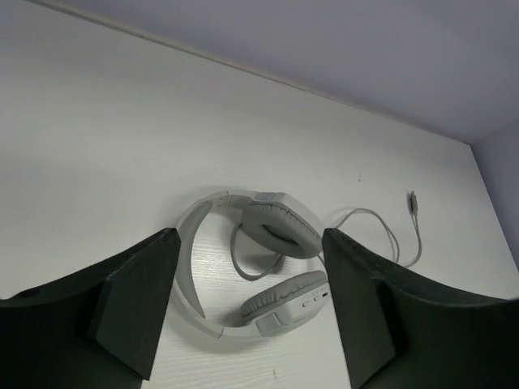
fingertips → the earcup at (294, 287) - 9.2 inches
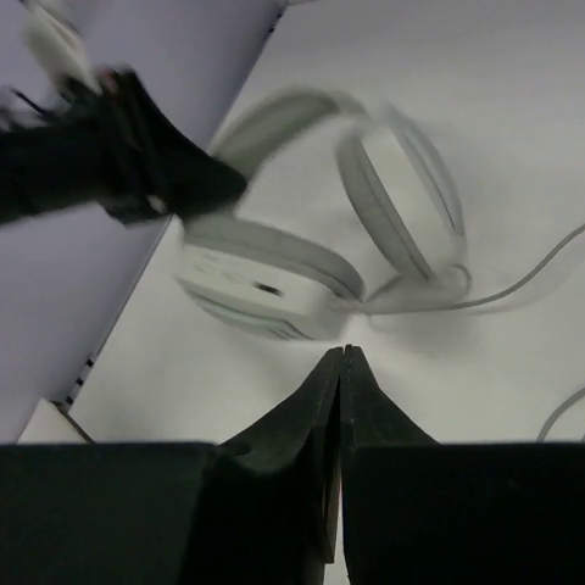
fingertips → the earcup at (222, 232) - 5.7 inches
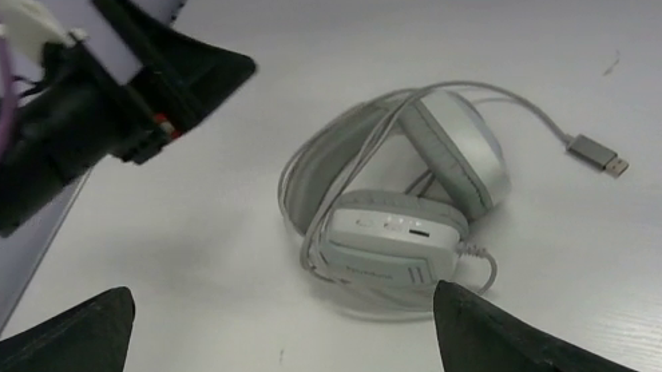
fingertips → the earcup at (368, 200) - 10.1 inches
